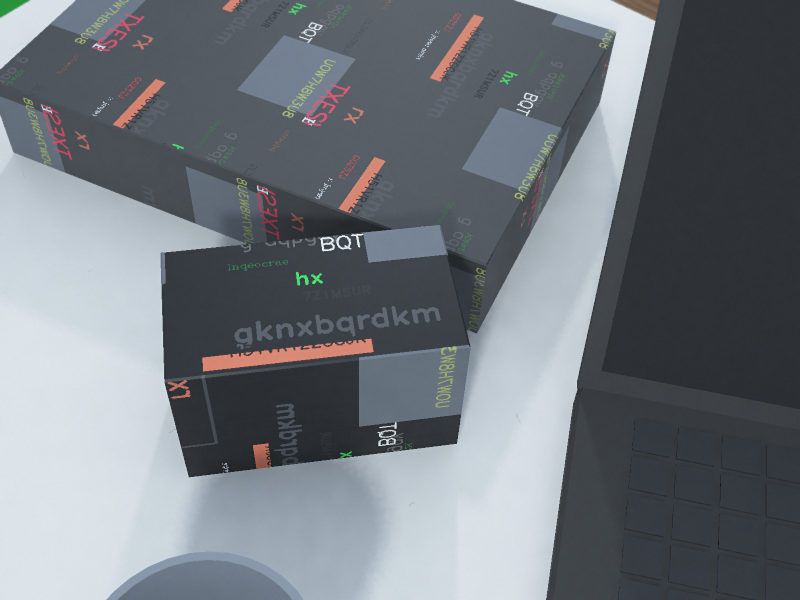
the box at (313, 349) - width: 117 millimetres
